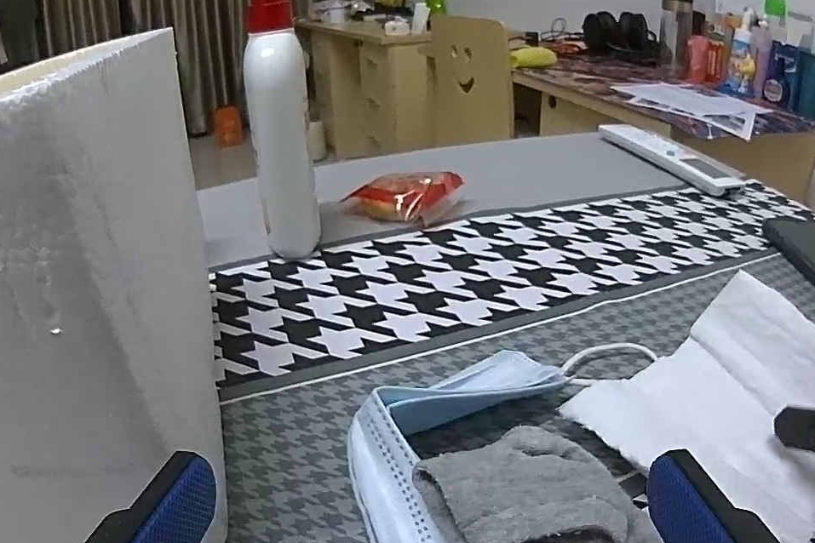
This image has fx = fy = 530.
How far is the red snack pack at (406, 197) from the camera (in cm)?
39.9
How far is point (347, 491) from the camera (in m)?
0.192
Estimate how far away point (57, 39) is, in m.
2.551
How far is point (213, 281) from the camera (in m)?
0.320
